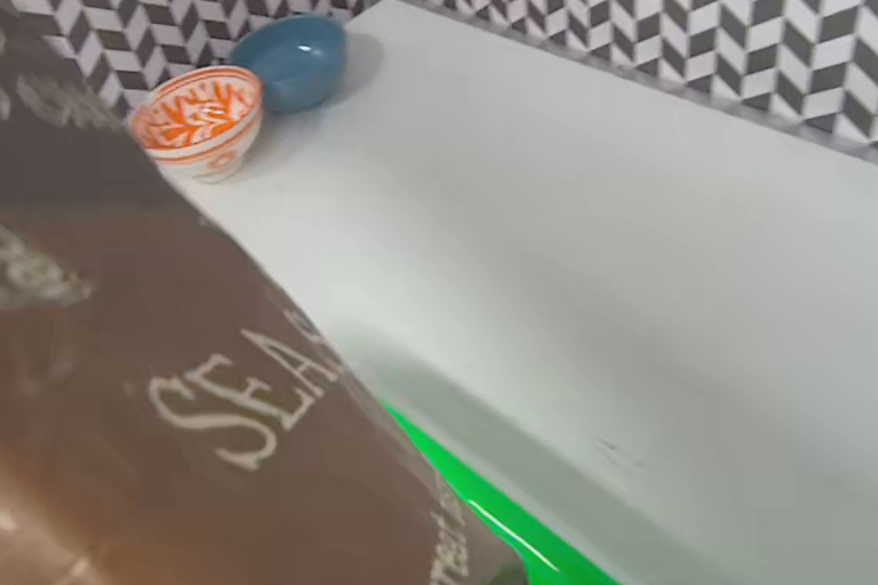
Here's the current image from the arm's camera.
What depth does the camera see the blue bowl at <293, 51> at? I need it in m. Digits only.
0.718
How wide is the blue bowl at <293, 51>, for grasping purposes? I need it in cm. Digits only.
8.9
